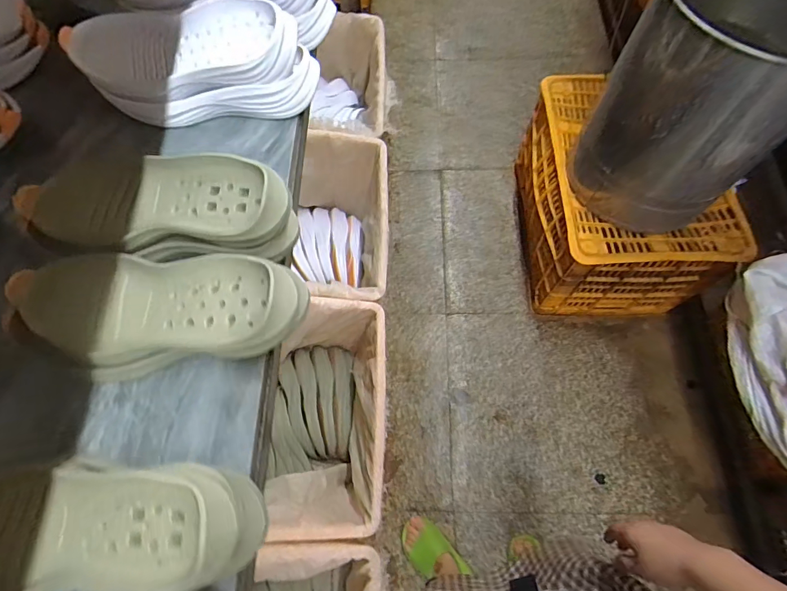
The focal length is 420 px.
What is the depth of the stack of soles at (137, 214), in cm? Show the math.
Opposite edges: (12, 197), (293, 212)
True size: about 31.5 cm
Size in pixels = sqrt((293 - 12)^2 + (212 - 197)^2) = 281 px
Depth = focal length * true size / size in pixels = 420 * 31.5 / 281 = 47.1 cm
